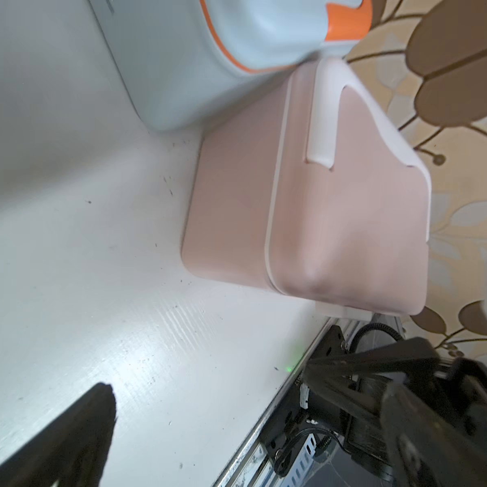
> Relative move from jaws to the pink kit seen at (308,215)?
Shift 35 millimeters right, 28 millimeters up and 89 millimeters forward.
